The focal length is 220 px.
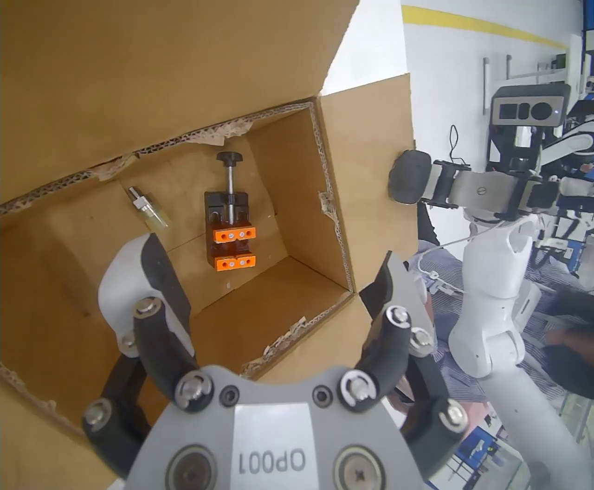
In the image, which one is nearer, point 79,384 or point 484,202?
point 79,384

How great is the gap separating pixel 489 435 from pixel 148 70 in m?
5.274

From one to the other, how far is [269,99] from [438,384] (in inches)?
7.48

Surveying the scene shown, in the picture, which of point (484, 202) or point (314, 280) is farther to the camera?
point (314, 280)

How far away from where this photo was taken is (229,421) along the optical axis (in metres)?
0.056

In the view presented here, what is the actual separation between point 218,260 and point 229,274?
73 millimetres

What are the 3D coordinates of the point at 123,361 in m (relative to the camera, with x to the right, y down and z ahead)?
(-0.060, 0.045, 0.080)

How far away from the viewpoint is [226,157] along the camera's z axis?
28.2cm

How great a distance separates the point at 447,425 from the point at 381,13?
2.019 ft

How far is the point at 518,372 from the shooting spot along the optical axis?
37.5 cm

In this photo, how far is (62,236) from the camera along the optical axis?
242 millimetres

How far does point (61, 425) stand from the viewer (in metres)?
0.148

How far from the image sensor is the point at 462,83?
1.748 metres

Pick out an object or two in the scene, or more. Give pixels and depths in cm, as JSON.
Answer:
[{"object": "little metal fitting", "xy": [147, 210], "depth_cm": 26.5}]

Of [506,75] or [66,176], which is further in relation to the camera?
[506,75]

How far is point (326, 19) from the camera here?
4.82 inches

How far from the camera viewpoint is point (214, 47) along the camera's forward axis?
0.341 feet

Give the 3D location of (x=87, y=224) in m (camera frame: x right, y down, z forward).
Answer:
(-0.229, -0.020, 0.252)
